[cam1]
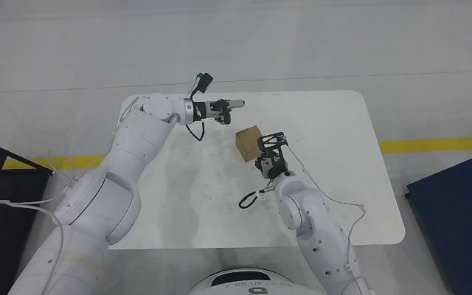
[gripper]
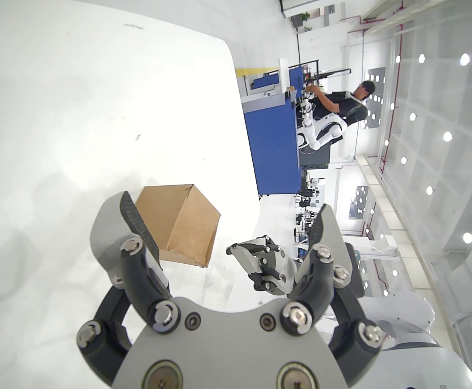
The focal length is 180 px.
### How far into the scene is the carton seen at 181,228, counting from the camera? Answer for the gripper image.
0.19 m.

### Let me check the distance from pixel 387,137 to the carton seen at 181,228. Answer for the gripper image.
7.68 m.

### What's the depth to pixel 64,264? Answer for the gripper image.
0.15 m.

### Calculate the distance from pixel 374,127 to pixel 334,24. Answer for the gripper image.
3.46 m.

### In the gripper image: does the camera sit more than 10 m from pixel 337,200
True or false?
False.

